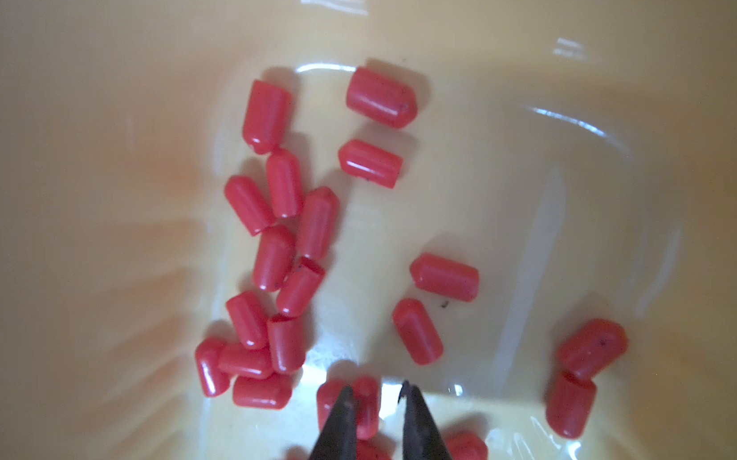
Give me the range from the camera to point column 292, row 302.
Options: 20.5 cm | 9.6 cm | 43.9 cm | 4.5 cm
9.6 cm
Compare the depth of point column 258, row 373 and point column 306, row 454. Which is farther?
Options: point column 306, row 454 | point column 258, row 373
point column 258, row 373
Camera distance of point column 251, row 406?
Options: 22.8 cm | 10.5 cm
10.5 cm
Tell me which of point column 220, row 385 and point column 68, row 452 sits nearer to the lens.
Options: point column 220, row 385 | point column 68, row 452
point column 68, row 452
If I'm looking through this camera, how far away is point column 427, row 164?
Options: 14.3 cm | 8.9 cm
8.9 cm
